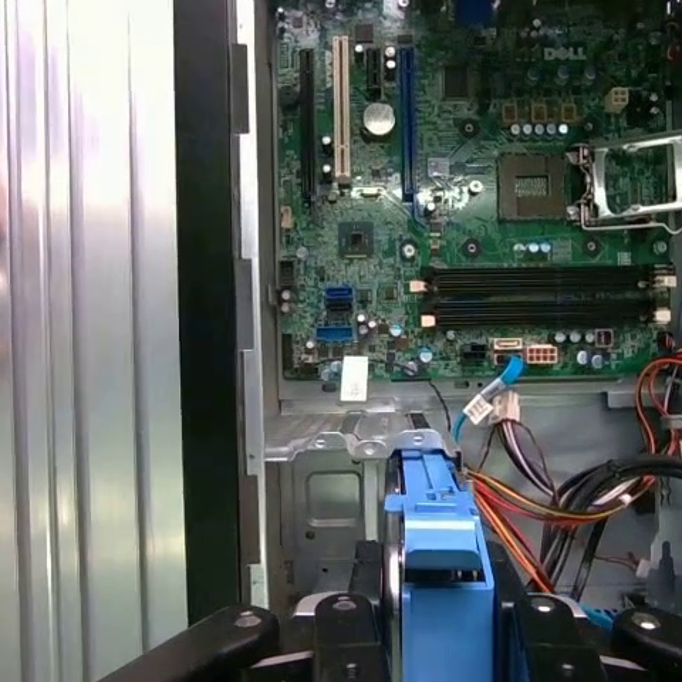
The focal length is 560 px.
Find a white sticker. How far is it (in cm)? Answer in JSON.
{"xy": [355, 368], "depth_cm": 29.3}
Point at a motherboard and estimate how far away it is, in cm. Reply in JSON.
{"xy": [438, 120], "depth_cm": 35.1}
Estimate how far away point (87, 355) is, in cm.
36.5
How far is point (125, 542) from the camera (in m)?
0.367
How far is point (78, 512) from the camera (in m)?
0.365
